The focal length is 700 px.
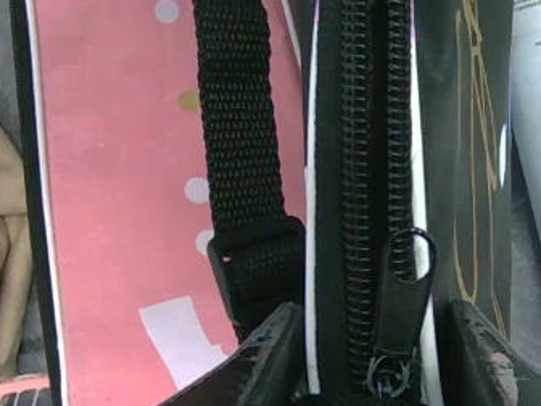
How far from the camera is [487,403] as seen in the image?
0.284 ft

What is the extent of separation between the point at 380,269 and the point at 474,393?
0.032 m

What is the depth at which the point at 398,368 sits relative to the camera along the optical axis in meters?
0.117

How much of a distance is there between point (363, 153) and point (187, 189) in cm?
20.4

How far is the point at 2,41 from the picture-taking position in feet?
1.191

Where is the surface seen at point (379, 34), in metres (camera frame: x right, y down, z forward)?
(0.020, -0.030, 0.124)

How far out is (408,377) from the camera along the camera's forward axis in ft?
0.383

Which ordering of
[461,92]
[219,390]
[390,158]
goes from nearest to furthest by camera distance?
[219,390] → [390,158] → [461,92]

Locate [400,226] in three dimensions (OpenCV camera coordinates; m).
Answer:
(0.023, 0.004, 0.122)

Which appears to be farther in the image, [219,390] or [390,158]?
[390,158]

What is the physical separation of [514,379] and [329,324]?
0.118ft

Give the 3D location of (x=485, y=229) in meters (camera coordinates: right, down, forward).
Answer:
(0.054, 0.007, 0.170)

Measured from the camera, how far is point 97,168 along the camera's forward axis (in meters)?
0.324

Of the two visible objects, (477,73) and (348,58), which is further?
(477,73)

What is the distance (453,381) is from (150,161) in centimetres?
22.5

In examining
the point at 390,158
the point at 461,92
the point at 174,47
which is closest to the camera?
the point at 390,158

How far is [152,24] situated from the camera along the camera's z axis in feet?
1.013

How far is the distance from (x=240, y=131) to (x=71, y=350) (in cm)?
22.7

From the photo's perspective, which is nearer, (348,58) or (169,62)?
(348,58)

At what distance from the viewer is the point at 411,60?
12.6 cm

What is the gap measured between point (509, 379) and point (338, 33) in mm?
67

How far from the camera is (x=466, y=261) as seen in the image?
151mm

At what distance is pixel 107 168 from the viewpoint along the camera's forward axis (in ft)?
1.062
